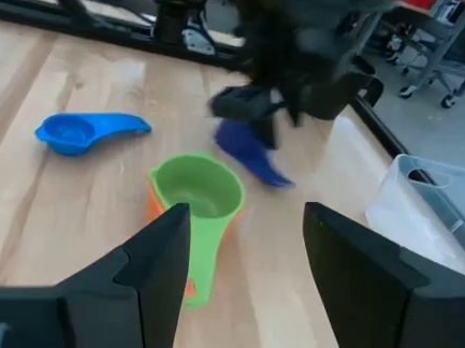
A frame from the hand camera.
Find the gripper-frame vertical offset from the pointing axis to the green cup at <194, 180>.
7.6 centimeters down

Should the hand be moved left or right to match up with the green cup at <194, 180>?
left

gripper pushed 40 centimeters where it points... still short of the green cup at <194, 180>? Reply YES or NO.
NO

